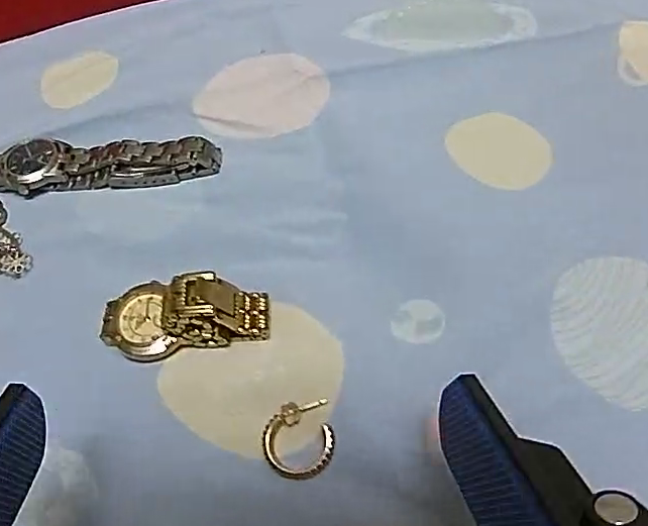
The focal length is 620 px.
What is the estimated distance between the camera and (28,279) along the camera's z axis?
180 millimetres

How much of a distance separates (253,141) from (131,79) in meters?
0.06

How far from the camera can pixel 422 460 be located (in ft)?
0.47

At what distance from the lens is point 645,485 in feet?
0.44

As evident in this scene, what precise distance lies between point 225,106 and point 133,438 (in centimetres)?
12.0

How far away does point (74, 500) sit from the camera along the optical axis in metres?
0.14

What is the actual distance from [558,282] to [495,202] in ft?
0.10

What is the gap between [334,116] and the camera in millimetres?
206

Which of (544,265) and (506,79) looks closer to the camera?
(544,265)

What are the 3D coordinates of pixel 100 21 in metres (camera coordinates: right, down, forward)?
(-0.099, -0.108, 0.251)

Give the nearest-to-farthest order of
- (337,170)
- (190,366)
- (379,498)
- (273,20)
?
(379,498) < (190,366) < (337,170) < (273,20)

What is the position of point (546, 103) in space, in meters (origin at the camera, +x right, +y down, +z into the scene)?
(0.079, -0.054, 0.202)

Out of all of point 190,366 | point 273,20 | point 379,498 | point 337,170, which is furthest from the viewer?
point 273,20

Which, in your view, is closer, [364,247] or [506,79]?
[364,247]

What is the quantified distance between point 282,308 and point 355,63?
102mm

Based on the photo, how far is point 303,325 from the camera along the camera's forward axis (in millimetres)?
166

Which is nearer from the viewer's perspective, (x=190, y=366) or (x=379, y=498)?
(x=379, y=498)

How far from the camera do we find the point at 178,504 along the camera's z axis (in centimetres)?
14.1

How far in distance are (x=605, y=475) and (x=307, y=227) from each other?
108mm

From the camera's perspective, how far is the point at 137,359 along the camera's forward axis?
0.531 feet

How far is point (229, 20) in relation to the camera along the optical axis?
24.1cm

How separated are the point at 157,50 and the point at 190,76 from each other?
24mm

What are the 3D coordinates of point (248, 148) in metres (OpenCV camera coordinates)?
(-0.024, -0.037, 0.201)
